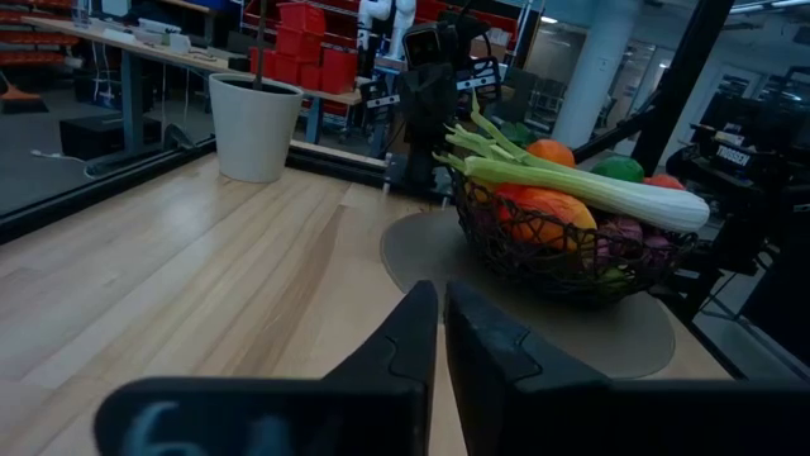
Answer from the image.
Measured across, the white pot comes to 112 millimetres.
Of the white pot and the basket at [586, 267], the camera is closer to the basket.
